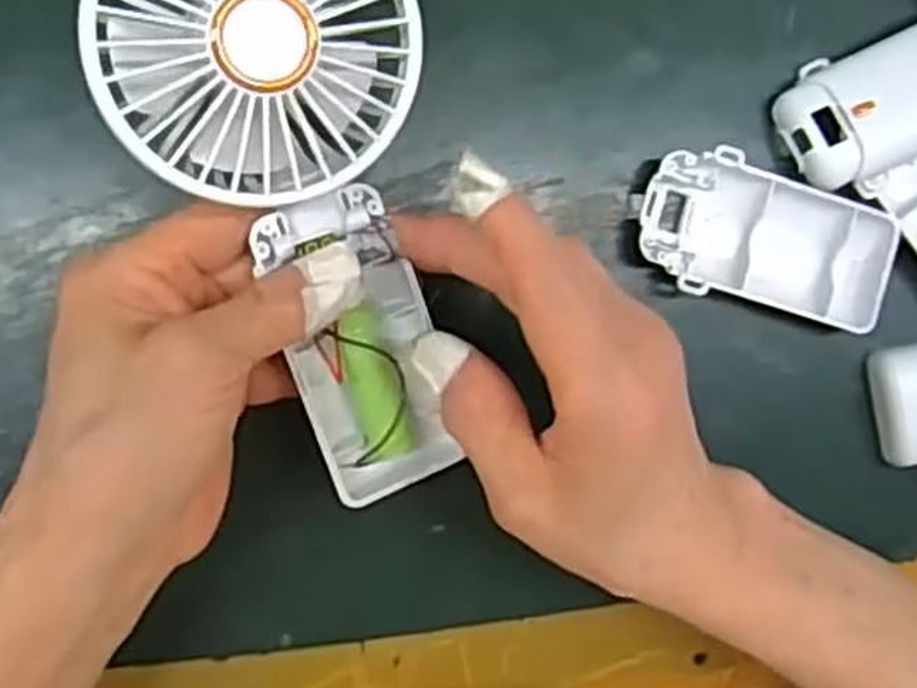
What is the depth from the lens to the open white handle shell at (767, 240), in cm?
36.2
